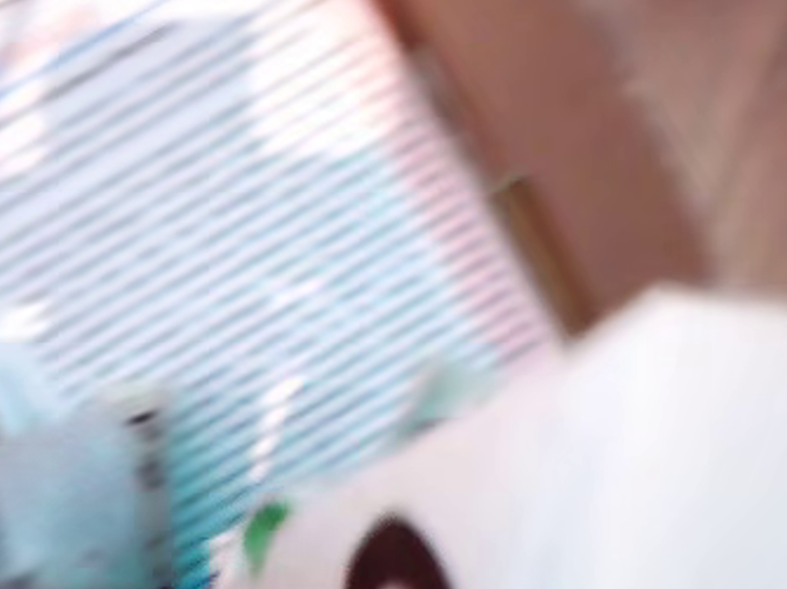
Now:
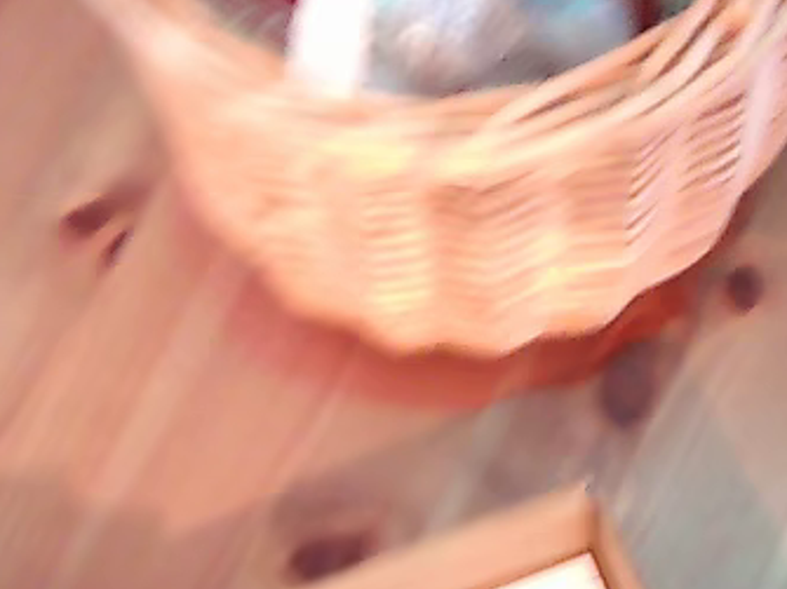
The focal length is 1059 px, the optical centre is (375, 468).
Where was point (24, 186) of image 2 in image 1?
out of view
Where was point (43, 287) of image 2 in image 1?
out of view
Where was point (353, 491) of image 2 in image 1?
out of view
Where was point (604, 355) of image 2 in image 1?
out of view
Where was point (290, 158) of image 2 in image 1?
out of view
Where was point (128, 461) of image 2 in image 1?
out of view
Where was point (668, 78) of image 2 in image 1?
out of view
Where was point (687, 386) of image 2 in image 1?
out of view
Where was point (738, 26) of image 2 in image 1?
out of view
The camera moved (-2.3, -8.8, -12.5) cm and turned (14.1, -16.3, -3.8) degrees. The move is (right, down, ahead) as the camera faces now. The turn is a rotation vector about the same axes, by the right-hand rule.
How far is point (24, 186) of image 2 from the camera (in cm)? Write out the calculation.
Match in image 1: out of view, so can't triangulate
Depth by eye ≈ 38.2 cm
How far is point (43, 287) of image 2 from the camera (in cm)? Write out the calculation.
Match in image 1: out of view, so can't triangulate
Depth by eye ≈ 37.0 cm
